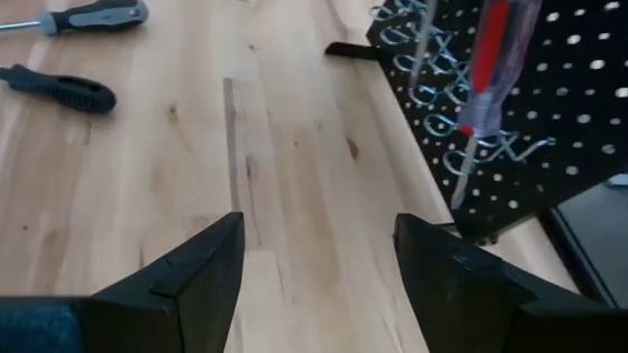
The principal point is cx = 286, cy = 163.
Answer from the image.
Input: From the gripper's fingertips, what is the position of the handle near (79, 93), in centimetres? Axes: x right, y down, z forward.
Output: -18.4, -7.7, 18.7
